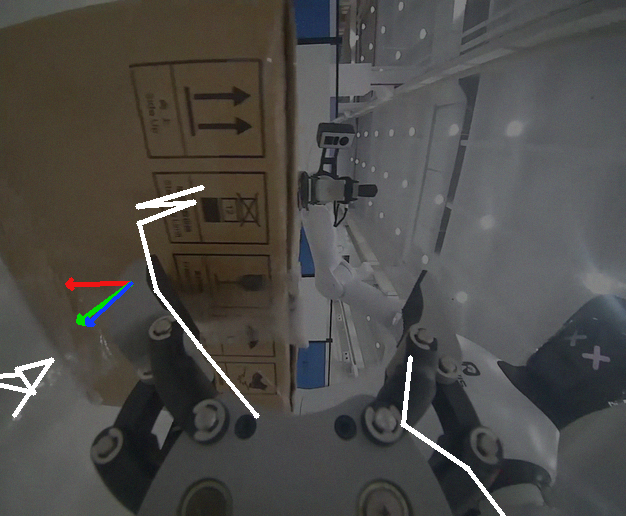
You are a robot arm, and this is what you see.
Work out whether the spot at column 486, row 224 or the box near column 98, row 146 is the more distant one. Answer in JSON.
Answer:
{"answer": "spot at column 486, row 224"}
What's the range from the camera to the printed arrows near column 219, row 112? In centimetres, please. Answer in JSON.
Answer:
{"answer_cm": 8}
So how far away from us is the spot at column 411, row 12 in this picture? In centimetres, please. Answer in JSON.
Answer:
{"answer_cm": 446}
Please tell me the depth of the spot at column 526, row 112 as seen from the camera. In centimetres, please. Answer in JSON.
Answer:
{"answer_cm": 321}
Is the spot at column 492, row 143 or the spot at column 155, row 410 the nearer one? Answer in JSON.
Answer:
{"answer": "spot at column 155, row 410"}
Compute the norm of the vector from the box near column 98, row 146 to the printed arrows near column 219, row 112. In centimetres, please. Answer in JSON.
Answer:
{"answer_cm": 5}
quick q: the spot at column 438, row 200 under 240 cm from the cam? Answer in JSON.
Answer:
{"answer": false}
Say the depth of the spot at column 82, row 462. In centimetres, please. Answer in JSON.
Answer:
{"answer_cm": 15}
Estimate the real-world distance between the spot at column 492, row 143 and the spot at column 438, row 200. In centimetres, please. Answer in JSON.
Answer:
{"answer_cm": 157}
